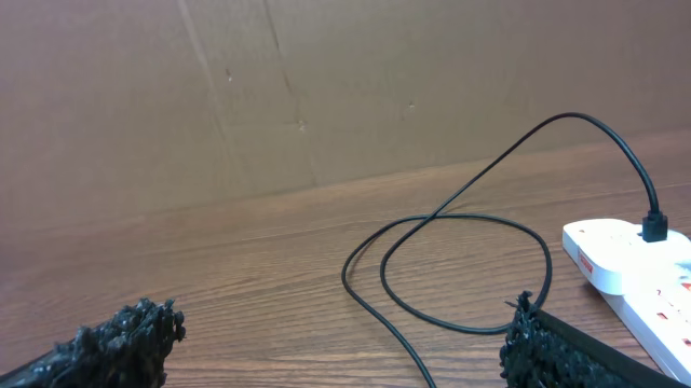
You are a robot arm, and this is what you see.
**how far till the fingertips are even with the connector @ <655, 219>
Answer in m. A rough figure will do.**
0.15 metres

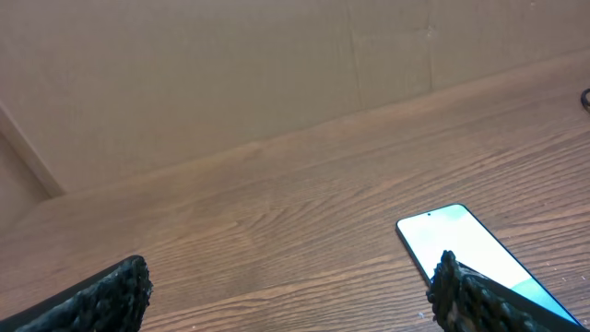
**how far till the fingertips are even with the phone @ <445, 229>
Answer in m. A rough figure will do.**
0.17 metres

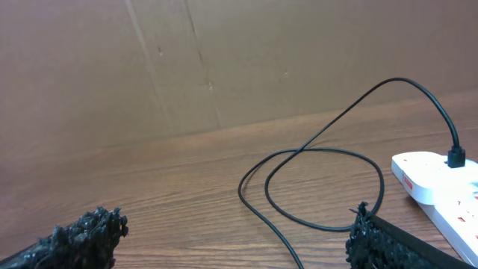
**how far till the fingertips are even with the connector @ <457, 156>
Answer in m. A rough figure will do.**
0.15 metres

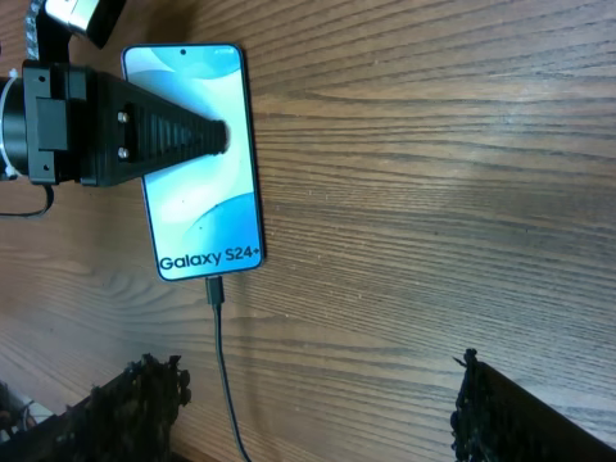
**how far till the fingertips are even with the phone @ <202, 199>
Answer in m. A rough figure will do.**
0.20 metres

